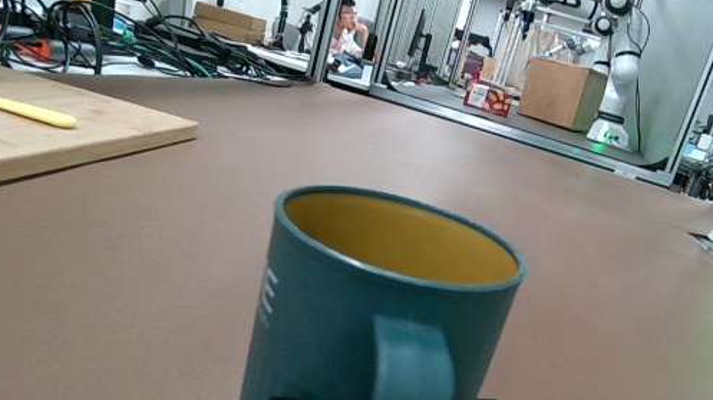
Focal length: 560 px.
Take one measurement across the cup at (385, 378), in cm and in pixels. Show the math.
True size ≈ 6.8 cm
Edge pixels: (248, 353), (476, 395)
Size in pixels = √((476 − 248)² + (395 − 353)²) = 232 px
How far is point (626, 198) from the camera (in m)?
1.090
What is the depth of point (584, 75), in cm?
283.5
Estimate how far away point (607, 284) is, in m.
0.508
